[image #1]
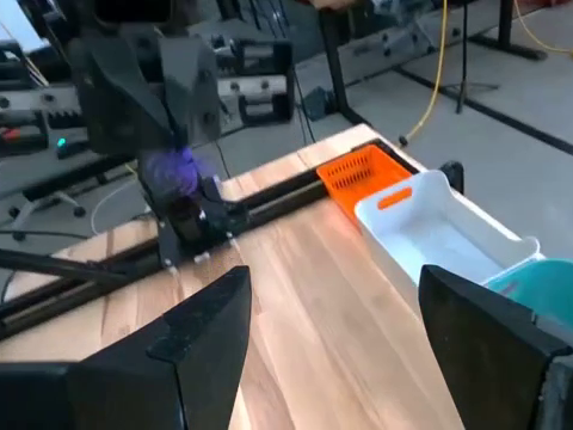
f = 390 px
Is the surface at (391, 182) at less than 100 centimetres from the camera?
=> yes
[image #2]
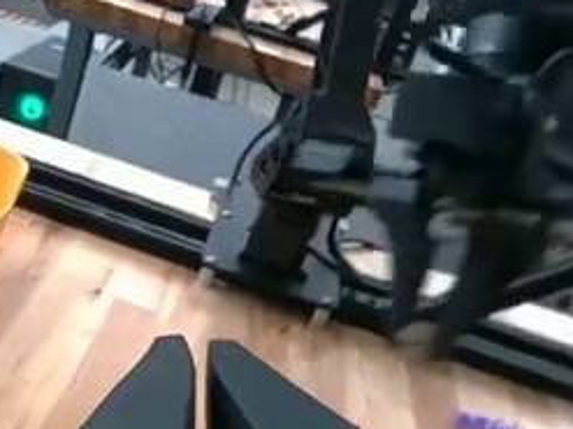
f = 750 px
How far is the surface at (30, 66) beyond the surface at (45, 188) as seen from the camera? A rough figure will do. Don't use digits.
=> one hundred forty centimetres
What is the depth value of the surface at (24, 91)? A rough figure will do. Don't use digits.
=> two hundred nine centimetres
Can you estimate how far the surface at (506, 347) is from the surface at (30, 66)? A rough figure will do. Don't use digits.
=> one hundred seventy-four centimetres
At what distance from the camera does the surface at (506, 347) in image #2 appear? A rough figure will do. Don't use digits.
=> seventy-four centimetres
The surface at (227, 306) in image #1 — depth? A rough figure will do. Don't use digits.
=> eight centimetres
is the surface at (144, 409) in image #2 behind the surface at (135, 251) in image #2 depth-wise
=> no
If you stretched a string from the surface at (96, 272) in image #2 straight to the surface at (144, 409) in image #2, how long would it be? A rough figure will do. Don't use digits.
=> fifty-seven centimetres
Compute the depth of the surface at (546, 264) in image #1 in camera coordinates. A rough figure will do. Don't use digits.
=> thirty-seven centimetres
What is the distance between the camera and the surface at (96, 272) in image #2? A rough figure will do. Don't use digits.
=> sixty-two centimetres
